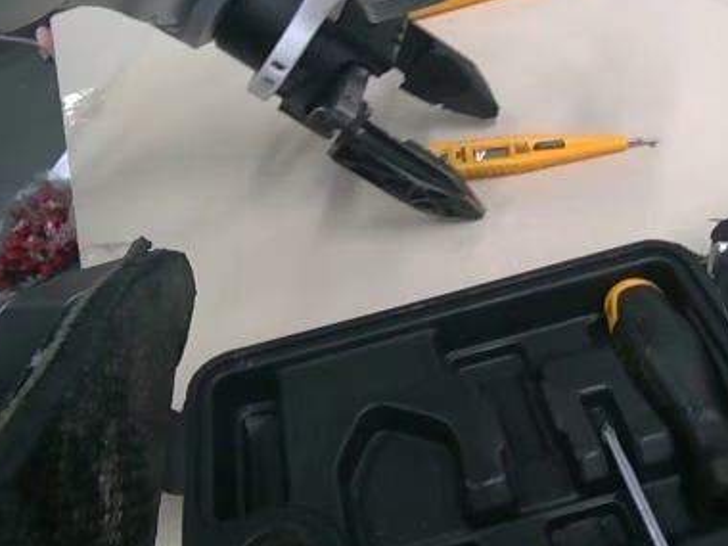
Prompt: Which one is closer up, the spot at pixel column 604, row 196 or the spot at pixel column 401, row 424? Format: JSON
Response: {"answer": "spot at pixel column 401, row 424"}

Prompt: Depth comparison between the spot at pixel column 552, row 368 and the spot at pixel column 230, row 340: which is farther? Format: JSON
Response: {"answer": "spot at pixel column 230, row 340"}

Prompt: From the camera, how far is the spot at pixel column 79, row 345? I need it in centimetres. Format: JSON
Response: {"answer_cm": 6.9}

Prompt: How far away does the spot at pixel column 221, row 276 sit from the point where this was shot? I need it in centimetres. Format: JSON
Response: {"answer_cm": 33.3}

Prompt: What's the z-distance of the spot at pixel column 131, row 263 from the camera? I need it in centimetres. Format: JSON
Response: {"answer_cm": 8.8}

